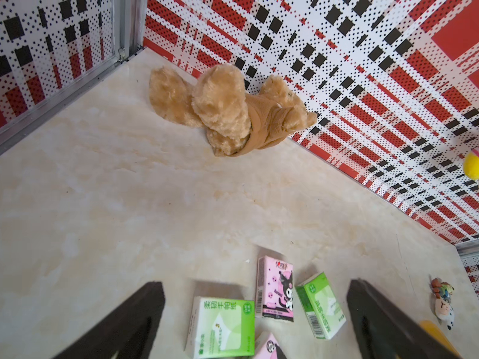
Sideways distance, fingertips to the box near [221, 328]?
From here, 3.8 centimeters left.
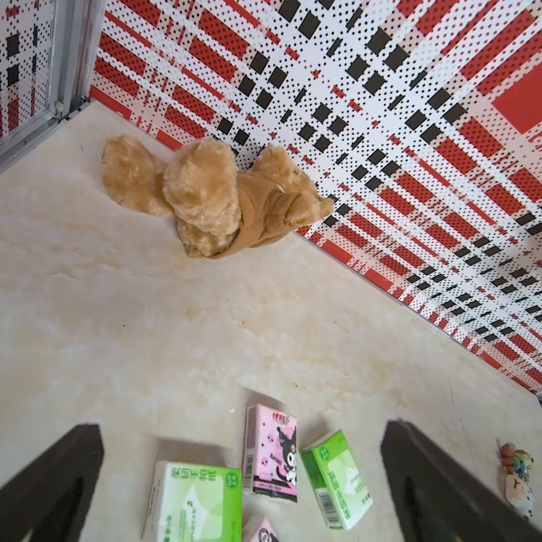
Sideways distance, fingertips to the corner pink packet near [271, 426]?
From here, 3.2 centimeters right.
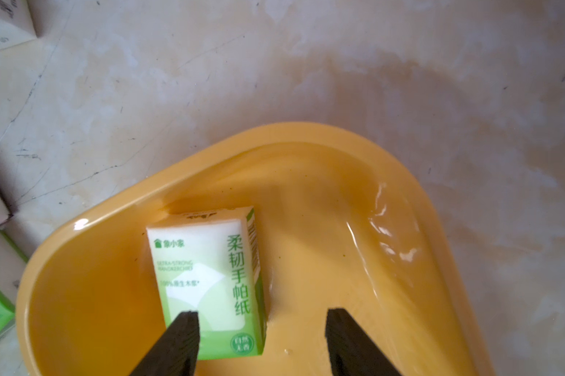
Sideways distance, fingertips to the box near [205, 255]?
From here, 2.7 centimeters left.
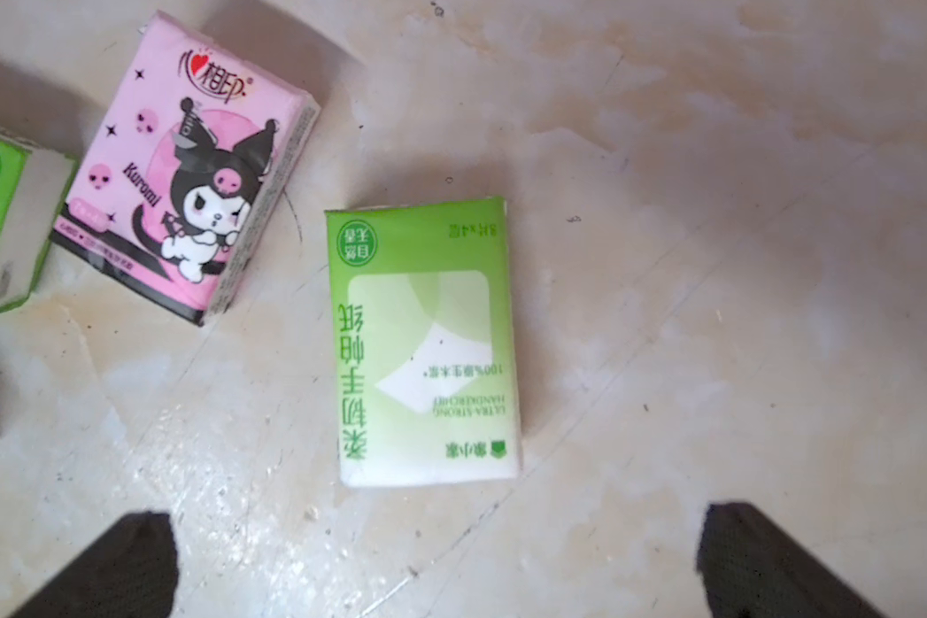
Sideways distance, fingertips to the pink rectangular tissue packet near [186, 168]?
From here, 7.1 centimeters left.
